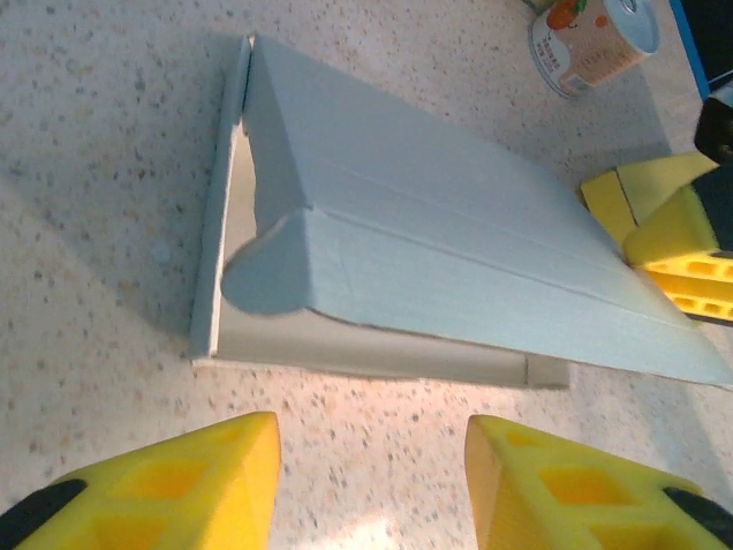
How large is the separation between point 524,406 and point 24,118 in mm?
274

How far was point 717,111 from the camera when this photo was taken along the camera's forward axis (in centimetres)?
23.7

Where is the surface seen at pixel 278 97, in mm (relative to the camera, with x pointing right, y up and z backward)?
(-28, 57, -142)

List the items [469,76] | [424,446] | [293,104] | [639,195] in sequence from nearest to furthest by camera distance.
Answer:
[293,104], [424,446], [469,76], [639,195]

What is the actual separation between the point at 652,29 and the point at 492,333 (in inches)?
14.35

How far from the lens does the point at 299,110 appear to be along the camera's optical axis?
0.143 m

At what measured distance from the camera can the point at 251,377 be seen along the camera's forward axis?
0.596 ft

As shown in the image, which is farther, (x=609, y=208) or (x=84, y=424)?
(x=609, y=208)

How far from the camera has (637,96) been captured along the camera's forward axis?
1.481ft

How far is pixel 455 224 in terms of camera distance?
0.453 ft

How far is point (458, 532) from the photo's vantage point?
219 mm

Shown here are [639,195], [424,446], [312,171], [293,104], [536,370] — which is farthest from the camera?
[639,195]

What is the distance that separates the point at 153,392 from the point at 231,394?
2.8cm

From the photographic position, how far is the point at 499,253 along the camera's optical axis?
0.140 metres

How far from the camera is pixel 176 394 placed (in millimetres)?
165

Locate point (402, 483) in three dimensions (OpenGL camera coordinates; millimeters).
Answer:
(17, -97, -208)

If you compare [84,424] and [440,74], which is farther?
[440,74]

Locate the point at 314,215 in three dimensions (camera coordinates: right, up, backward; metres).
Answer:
(-0.011, 0.013, -0.097)

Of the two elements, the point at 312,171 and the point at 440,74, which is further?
the point at 440,74

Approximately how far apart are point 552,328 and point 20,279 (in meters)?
0.169

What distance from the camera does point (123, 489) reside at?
0.207 feet

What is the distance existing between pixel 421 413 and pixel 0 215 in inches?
7.44

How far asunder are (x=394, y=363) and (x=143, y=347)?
0.369 ft
